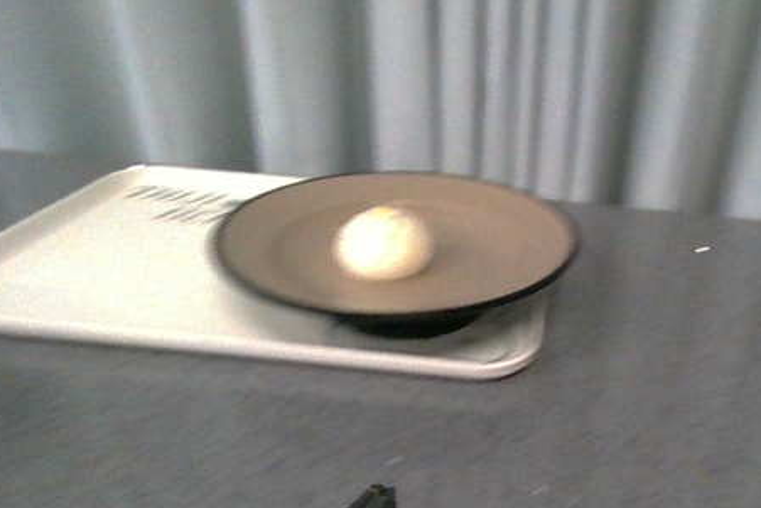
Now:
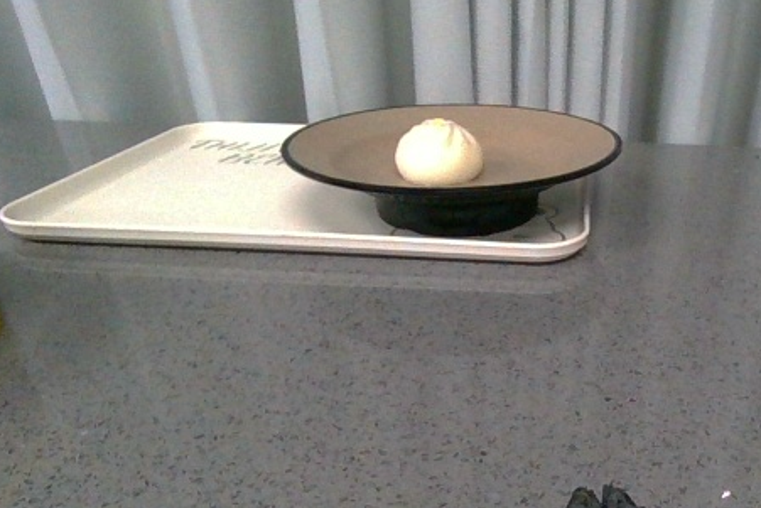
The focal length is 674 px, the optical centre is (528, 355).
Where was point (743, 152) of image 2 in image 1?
[711, 224]
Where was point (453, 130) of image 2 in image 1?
[400, 221]
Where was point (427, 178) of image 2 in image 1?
[371, 272]
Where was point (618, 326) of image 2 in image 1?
[557, 477]
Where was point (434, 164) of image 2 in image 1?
[379, 258]
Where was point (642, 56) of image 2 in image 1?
[612, 115]
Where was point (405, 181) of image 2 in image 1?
[347, 280]
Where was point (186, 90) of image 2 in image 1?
[131, 123]
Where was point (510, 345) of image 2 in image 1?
[439, 504]
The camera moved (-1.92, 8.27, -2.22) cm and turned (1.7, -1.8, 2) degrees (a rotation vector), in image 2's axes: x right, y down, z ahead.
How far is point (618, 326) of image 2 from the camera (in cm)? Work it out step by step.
Same point in image 1: (557, 477)
Lens distortion: small
Corrected for the turn = (557, 477) rotated by (-1.7, 1.8, -2) degrees = (583, 497)
Shift in y = 497 - 326 = 171 px
Pixels from centre = 497 - 355 = 142 px
Depth = (focal length * move down - pixels from centre * move ahead) / shift = (674 * 8.27 - 142 * (-2.22)) / 171 = (5573.98 - (-315.24)) / 171 = 5889.22 / 171 = 34.4 cm
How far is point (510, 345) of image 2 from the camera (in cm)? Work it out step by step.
Same point in image 1: (439, 504)
Lens distortion: small
Corrected for the turn = (439, 504) rotated by (-1.7, 1.8, -2) degrees = (466, 527)
Shift in y = 527 - 345 = 182 px
Pixels from centre = 527 - 355 = 172 px
Depth = (focal length * move down - pixels from centre * move ahead) / shift = (674 * 8.27 - 172 * (-2.22)) / 182 = (5573.98 - (-381.84)) / 182 = 5955.82 / 182 = 32.7 cm
